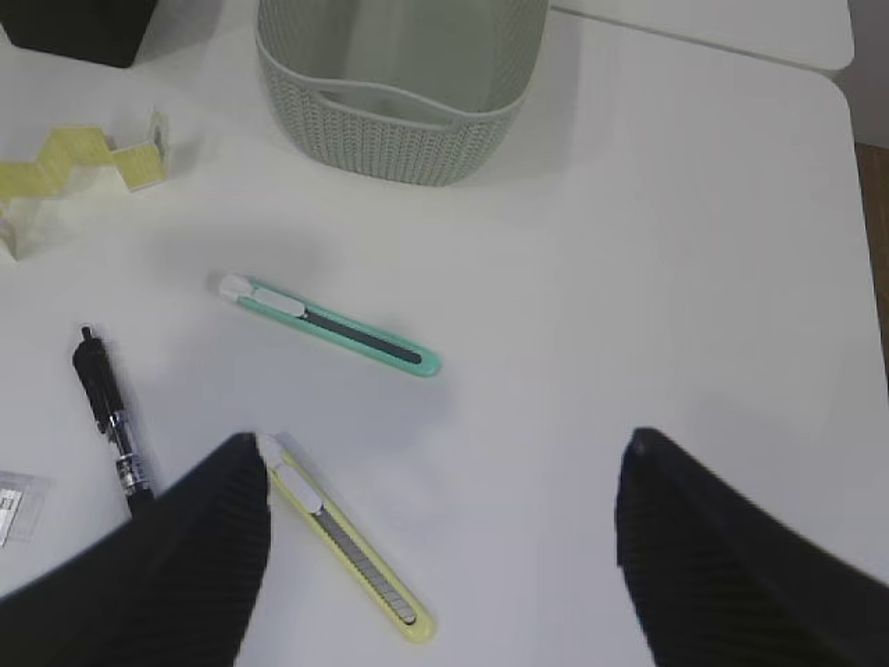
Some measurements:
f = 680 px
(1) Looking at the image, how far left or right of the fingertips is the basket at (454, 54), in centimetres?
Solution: right: 1.8 cm
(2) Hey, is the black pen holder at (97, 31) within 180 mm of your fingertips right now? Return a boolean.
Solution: false
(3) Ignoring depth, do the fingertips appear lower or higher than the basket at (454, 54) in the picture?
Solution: lower
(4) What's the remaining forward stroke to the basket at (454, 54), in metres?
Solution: approx. 0.418 m
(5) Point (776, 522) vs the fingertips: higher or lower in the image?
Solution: lower
